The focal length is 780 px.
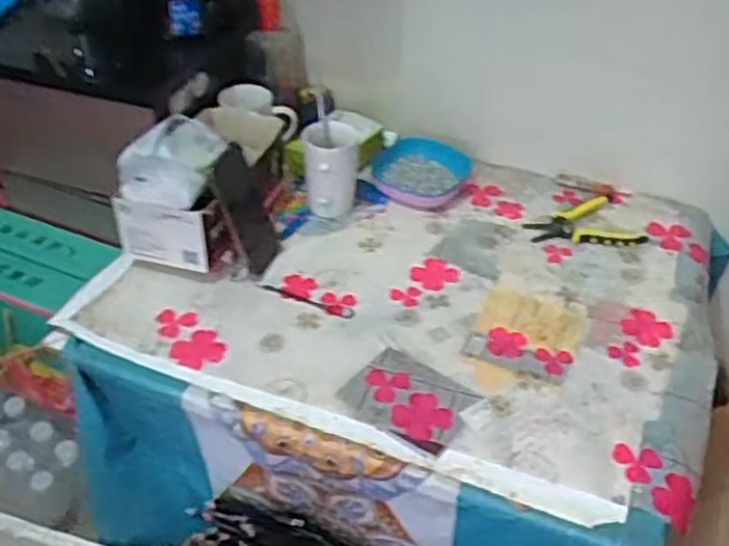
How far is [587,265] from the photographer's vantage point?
1023 millimetres

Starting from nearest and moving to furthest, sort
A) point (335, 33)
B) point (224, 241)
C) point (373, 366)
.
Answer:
point (373, 366)
point (224, 241)
point (335, 33)

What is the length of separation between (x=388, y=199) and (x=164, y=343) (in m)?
0.384

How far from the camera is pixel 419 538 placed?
2.849 feet

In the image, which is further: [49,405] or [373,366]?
[49,405]

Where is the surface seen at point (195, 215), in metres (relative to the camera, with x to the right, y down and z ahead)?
(-0.198, -0.068, 0.911)

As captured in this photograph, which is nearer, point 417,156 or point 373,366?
point 373,366

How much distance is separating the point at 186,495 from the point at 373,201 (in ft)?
1.542

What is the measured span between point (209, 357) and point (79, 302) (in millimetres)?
177

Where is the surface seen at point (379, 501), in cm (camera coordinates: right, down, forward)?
(1.6, 24.9, 84.3)

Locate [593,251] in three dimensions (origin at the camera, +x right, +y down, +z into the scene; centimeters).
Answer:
(30.7, -2.9, 104.2)

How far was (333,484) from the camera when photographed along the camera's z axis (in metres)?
0.852

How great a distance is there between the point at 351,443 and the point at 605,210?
1.769 feet

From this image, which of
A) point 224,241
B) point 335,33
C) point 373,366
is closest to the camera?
point 373,366

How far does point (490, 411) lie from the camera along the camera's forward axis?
83.1 cm

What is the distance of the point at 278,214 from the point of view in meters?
1.083

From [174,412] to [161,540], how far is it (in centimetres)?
22.8

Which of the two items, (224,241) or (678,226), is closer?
(224,241)

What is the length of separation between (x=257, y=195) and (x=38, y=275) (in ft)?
1.117

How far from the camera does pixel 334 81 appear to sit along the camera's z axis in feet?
3.837

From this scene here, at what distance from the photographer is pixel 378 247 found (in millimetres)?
1038

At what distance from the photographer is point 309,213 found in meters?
1.079

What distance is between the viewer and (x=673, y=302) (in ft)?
3.191
